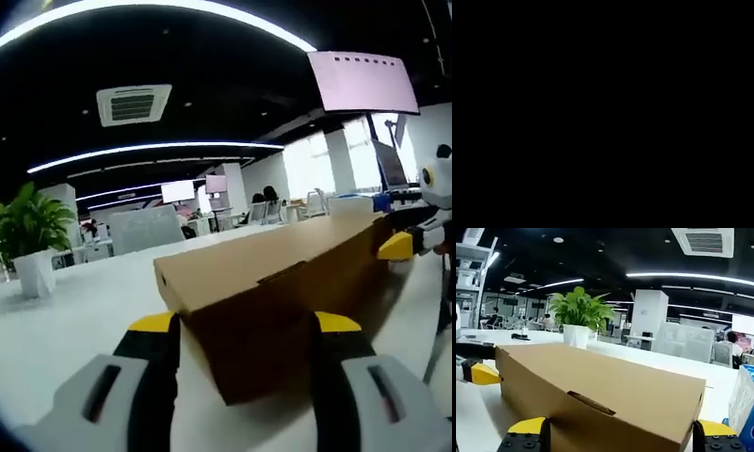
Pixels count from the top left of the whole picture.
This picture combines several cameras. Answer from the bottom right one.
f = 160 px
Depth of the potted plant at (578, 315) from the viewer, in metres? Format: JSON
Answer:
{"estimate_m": 0.825}
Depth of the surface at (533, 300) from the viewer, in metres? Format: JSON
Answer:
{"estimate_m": 5.424}
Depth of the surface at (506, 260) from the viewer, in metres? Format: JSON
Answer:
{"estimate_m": 3.718}
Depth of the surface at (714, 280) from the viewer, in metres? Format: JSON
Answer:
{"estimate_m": 3.524}
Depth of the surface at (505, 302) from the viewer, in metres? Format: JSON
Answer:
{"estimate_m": 5.089}
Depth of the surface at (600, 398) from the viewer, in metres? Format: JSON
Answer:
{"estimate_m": 0.103}
